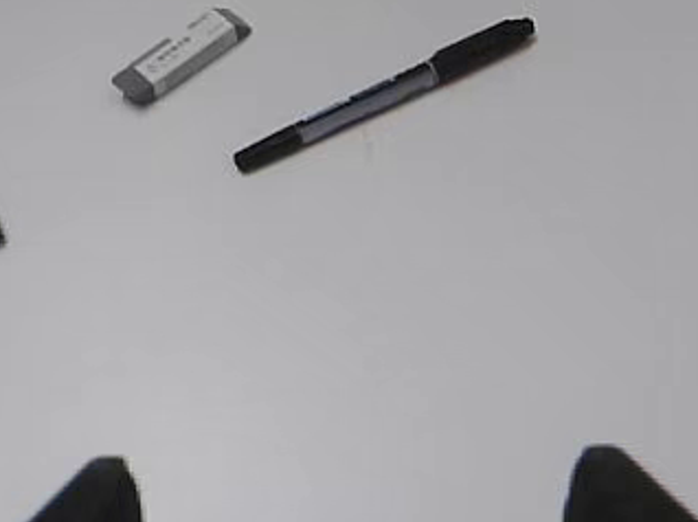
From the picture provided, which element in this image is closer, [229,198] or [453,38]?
[229,198]

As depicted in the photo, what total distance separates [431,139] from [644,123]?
0.276 ft

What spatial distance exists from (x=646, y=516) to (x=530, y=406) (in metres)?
0.268

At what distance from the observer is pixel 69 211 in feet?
1.385

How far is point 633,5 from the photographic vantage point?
0.464m

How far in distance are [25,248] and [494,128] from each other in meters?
0.189

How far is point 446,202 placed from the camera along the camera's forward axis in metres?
0.413

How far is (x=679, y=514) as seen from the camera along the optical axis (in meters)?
0.101

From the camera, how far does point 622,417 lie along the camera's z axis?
0.359m

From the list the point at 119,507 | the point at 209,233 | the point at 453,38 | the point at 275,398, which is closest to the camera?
the point at 119,507

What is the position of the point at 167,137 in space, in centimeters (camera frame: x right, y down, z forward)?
(-7.3, -5.0, 44.0)

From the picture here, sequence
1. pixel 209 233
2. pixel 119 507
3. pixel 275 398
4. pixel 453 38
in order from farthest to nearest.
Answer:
pixel 453 38 → pixel 209 233 → pixel 275 398 → pixel 119 507

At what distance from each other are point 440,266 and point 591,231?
0.192ft

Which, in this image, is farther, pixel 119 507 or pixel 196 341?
pixel 196 341

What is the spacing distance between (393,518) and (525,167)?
0.152m

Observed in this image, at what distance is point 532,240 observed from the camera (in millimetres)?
401

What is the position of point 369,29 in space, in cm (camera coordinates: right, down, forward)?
(0.9, -9.9, 46.6)

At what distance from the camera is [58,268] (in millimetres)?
407

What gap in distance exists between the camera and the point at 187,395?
1.227 ft

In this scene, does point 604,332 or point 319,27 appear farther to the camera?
point 319,27

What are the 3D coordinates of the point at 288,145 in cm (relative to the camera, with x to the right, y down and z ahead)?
(-2.4, -4.5, 42.8)

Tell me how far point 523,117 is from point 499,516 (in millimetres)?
168

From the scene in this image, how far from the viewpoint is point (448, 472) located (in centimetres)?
35.2
